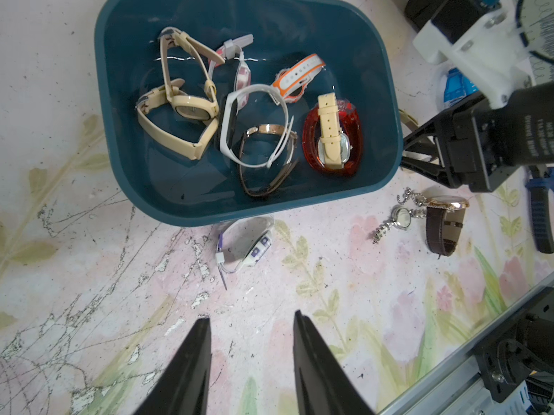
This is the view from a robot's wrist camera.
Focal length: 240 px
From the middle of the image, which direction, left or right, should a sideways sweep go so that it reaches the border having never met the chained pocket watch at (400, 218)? left
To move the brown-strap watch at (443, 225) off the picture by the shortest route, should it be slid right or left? right
